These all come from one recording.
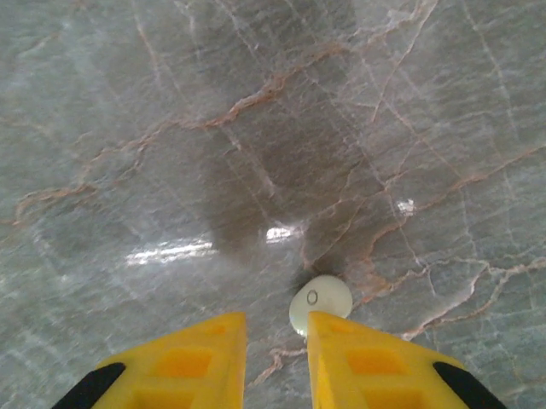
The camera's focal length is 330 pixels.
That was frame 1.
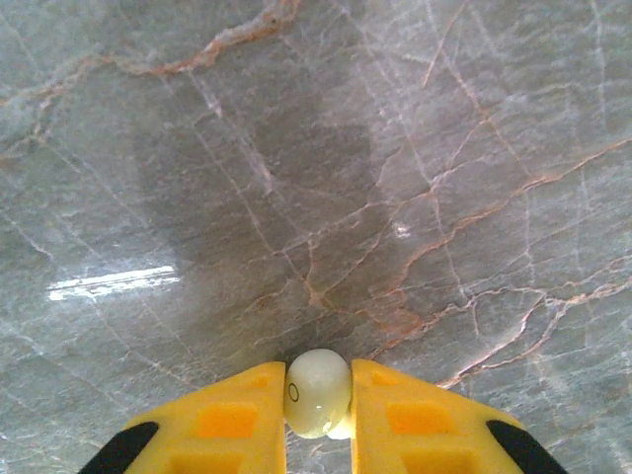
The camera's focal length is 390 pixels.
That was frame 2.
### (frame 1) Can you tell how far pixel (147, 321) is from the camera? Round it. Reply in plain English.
The camera is 0.12 m from pixel (147, 321).

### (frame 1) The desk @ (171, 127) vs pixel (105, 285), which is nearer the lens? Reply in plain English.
The desk @ (171, 127) sits closer.

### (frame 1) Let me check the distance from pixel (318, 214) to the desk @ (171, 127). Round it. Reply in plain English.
My estimate is 0.05 m.

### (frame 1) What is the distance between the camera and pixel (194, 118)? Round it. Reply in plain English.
Close to 0.09 m.

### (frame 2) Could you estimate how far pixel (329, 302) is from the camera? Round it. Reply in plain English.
About 0.09 m.

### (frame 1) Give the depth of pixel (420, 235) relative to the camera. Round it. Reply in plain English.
0.10 m.

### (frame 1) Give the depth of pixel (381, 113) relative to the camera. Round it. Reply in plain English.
I'd say 0.09 m.

